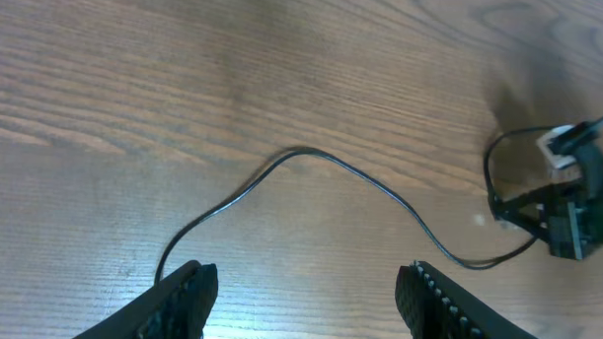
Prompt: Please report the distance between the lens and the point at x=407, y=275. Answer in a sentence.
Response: The distance from the camera to the point at x=407, y=275 is 9.9 centimeters.

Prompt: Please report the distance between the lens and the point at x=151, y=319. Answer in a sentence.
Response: The distance from the camera to the point at x=151, y=319 is 6.6 centimeters.

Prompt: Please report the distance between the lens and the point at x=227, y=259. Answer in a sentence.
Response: The distance from the camera to the point at x=227, y=259 is 32.5 centimeters.

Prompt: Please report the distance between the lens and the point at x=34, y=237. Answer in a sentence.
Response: The distance from the camera to the point at x=34, y=237 is 27.9 centimeters.

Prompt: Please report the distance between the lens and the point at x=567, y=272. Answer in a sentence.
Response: The distance from the camera to the point at x=567, y=272 is 46.5 centimeters.

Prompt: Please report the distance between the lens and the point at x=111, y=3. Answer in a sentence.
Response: The distance from the camera to the point at x=111, y=3 is 30.1 centimeters.

